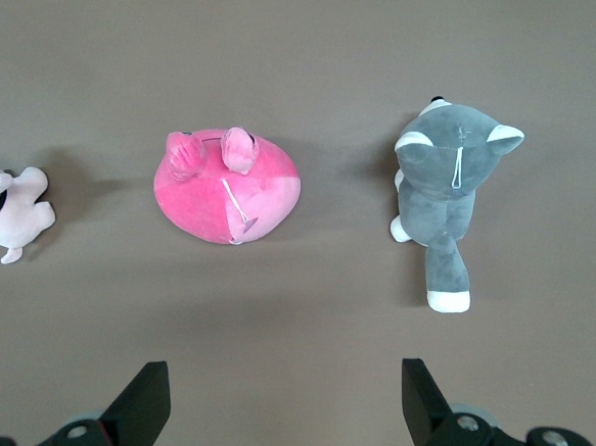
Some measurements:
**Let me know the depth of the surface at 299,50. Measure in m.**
Around 0.583 meters.

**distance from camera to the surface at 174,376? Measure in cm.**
Around 64.1 centimeters.

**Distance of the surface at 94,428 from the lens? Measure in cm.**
Around 10.8 centimeters.

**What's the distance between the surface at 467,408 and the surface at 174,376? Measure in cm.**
Around 46.9 centimeters.

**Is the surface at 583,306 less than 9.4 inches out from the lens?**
No.

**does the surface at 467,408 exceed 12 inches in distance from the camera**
Yes.

